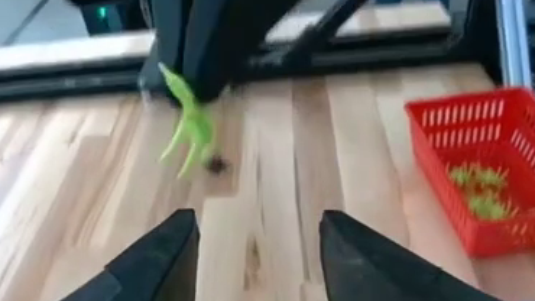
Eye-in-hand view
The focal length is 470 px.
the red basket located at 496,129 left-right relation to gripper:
right
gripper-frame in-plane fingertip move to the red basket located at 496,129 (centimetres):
25 to the right; 8 down
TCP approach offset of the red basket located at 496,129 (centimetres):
33
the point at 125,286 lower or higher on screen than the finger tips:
lower
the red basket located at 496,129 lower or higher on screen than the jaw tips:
higher
